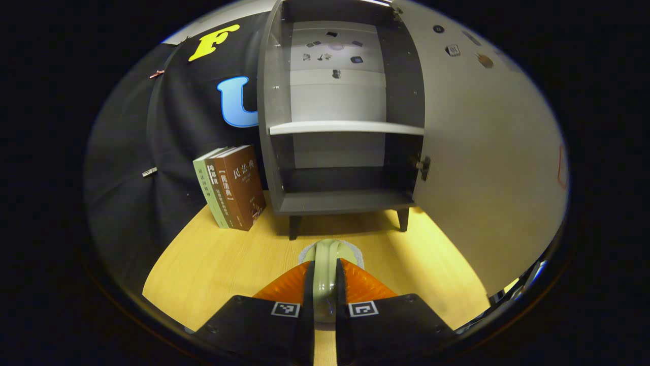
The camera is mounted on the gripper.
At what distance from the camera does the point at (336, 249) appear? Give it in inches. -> about 6 in
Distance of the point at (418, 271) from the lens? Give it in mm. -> about 293 mm
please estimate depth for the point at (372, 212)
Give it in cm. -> about 53 cm
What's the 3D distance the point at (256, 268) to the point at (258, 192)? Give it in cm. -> about 31 cm
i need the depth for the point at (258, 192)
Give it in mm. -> about 554 mm
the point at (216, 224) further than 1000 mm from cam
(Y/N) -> N
